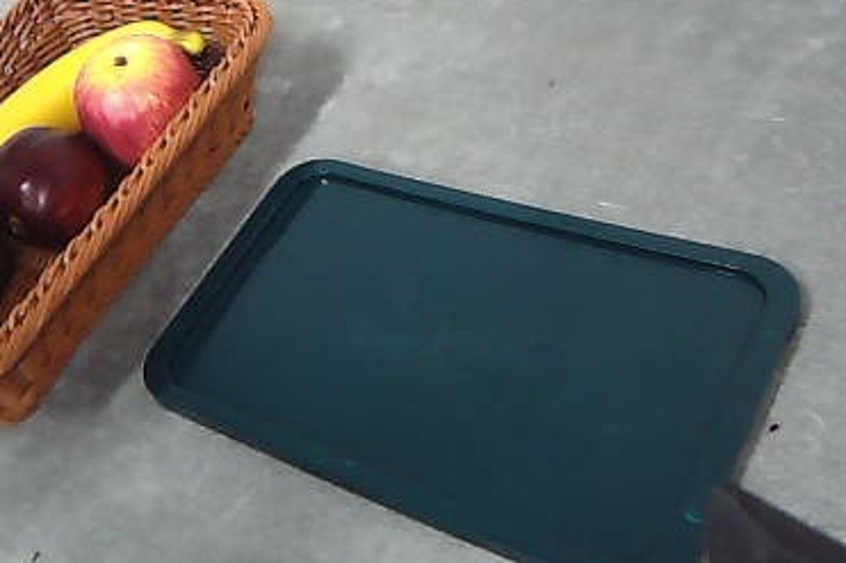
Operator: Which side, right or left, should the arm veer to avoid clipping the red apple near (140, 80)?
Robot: right
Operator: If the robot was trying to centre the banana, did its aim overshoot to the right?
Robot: yes
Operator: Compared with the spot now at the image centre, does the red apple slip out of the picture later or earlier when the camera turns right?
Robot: earlier
